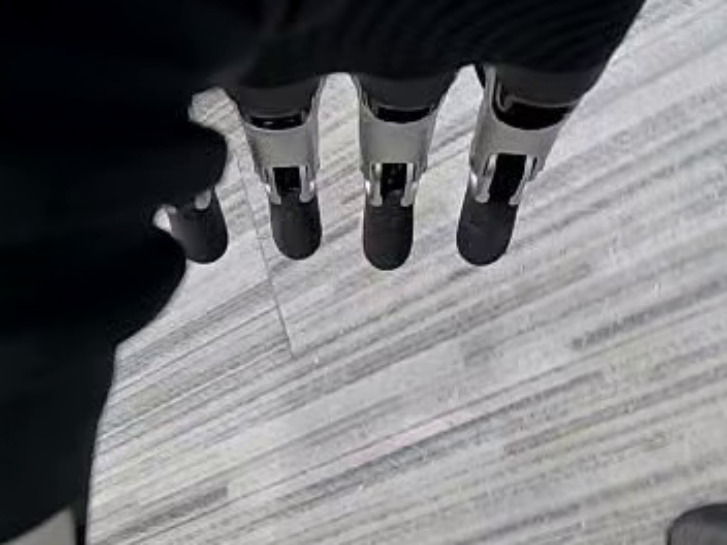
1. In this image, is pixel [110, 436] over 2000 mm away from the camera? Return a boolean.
False
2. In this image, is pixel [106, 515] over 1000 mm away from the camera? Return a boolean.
False
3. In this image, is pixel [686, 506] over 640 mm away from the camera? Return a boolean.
False
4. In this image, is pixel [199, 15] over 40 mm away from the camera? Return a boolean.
True
